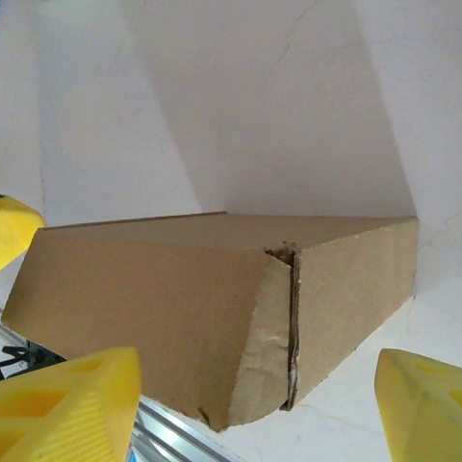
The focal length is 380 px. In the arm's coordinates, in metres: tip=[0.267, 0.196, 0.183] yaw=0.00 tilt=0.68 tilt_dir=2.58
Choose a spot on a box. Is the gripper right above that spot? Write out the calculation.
Box: pixel (241, 308)
Going straight down, the gripper lands at: (298, 338)
Gap right in the image ≈ -0.010 m
Gap up in the image ≈ 0.012 m
Image right, in the arm's axes = (cos(yaw), sin(yaw)) = (cos(0.00), sin(0.00)) = (1.000, 0.000)
Image up, in the arm's axes = (-sin(yaw), cos(yaw)) = (0.000, 1.000)
Move = gap right * image right + gap up * image up = -0.010 * (1.000, 0.000) + 0.012 * (0.000, 1.000) = (-0.010, 0.012) m
Goal = tip + move = (0.267, 0.196) + (-0.010, 0.012) = (0.257, 0.208) m
Distance to move = sqrt((-0.010)^2 + 0.012^2) = 0.016 m
Lined up (within 0.02 m)? 0.016 < 0.02, so yes
